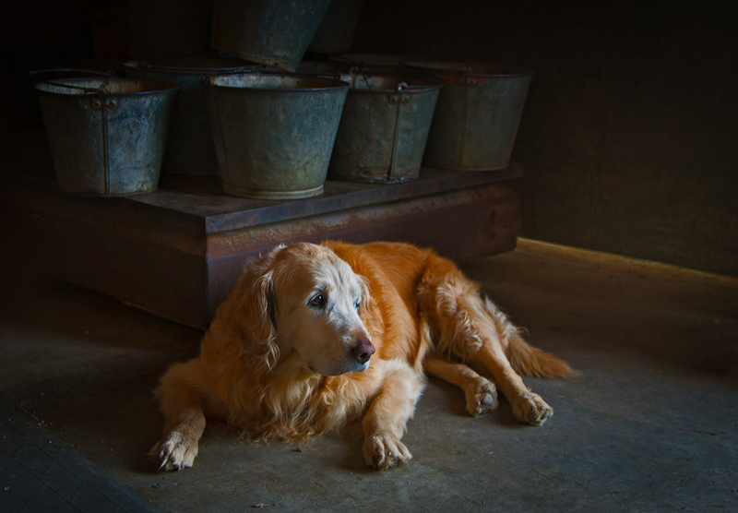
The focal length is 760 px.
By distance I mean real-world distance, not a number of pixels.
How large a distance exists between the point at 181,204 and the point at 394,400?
176cm

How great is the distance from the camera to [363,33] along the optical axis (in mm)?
7117

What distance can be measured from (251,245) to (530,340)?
1.65m

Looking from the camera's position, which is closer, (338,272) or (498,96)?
(338,272)

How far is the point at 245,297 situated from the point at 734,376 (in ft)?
8.23

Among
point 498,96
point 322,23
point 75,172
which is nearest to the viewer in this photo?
point 75,172

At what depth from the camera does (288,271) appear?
2961mm

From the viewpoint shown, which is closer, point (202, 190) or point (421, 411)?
point (421, 411)

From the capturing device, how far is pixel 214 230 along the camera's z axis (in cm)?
399

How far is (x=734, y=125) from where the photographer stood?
17.2 ft

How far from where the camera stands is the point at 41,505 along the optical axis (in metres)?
2.59

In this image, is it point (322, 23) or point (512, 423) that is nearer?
point (512, 423)

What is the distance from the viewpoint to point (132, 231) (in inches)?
172

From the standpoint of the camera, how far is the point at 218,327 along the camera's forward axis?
3213 mm

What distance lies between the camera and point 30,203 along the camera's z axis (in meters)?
4.95

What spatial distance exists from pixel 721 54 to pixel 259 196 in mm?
3322

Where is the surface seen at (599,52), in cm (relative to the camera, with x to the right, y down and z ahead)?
(173, -154, 572)

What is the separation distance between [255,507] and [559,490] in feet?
3.60

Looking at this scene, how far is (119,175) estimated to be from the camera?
168 inches

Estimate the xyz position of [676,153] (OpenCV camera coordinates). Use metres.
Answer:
(2.24, -0.75, 5.52)

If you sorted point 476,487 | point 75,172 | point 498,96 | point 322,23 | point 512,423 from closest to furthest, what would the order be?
point 476,487
point 512,423
point 75,172
point 498,96
point 322,23

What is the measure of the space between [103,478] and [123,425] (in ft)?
1.57

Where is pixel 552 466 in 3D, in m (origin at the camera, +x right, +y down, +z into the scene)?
(0.71, 0.81, 2.94)
